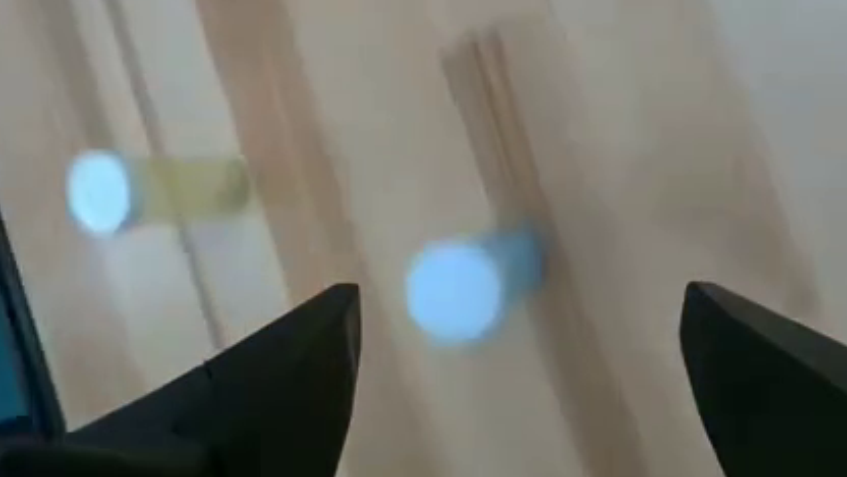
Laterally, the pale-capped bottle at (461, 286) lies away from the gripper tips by eleven millimetres left.
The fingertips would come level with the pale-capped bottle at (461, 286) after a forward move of forty-nine millimetres.
